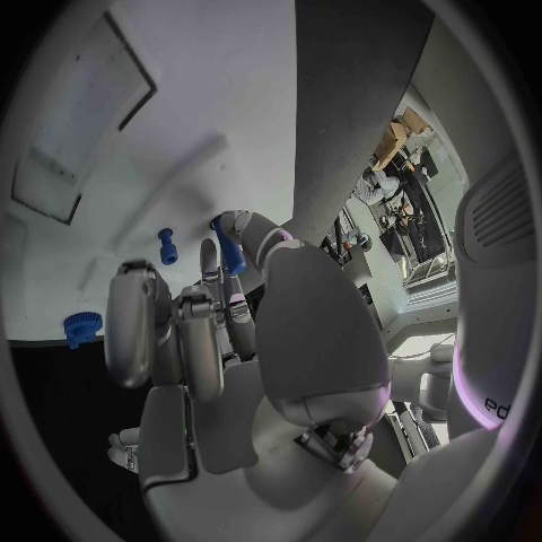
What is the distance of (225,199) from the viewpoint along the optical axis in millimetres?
114

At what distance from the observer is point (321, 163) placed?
0.503ft

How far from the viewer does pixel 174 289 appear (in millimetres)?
200

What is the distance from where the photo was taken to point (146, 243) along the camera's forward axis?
9.7 centimetres

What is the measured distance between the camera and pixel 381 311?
266.2 cm

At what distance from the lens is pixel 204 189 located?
0.093 m

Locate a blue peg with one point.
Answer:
[230,244]

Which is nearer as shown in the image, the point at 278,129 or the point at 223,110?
the point at 223,110

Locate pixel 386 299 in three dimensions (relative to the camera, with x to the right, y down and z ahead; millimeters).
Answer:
(2574, 543, 2629)

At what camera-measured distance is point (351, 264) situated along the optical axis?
1489mm

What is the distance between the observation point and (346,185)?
0.237m

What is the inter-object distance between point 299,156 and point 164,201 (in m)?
0.122

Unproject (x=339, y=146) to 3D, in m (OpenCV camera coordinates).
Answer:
(0.081, -0.111, 0.138)

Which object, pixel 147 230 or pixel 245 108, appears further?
pixel 147 230

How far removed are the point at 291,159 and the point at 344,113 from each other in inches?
2.55

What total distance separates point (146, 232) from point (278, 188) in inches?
4.94

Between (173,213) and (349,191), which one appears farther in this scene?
(349,191)

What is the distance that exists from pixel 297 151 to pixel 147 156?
0.120 m
